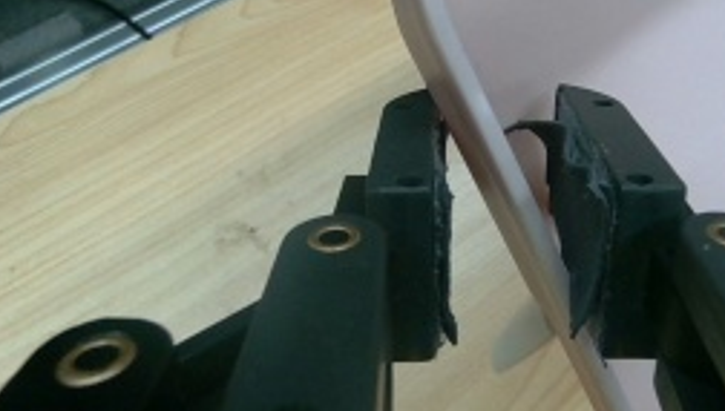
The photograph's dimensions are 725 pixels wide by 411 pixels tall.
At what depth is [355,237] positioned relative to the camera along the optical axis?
7.8 centimetres

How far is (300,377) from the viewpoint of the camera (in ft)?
0.194

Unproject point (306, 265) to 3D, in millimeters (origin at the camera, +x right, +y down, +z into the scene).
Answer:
(-6, 7, 74)

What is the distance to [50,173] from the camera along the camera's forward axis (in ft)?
1.051

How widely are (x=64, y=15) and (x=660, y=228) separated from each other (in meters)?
1.369

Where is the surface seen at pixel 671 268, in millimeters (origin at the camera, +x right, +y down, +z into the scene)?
(39, 8, 75)

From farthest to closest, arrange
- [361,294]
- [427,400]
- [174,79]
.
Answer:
1. [174,79]
2. [427,400]
3. [361,294]

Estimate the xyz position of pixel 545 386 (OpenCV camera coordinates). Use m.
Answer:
(0.076, 0.075, 0.257)

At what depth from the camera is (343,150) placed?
313mm

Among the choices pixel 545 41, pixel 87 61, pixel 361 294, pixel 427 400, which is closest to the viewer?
pixel 361 294

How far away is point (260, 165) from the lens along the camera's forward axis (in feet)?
1.029

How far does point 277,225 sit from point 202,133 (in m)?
0.065

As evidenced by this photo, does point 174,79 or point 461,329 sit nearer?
point 461,329

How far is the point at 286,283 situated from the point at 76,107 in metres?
0.302

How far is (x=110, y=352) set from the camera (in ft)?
0.222

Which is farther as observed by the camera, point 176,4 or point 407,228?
point 176,4

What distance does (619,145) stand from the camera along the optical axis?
0.088 metres

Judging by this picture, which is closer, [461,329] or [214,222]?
[461,329]

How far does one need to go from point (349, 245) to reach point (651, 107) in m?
0.111

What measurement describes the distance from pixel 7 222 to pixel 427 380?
203 millimetres

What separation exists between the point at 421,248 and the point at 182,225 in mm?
236

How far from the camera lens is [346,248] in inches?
2.98

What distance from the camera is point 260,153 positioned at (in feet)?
1.038
